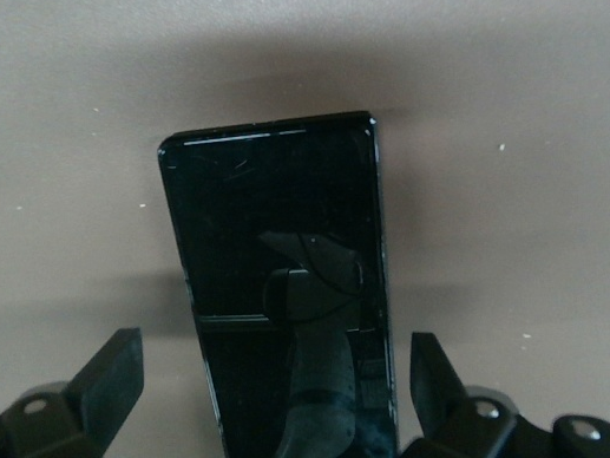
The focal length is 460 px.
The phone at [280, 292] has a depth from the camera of 15 cm.
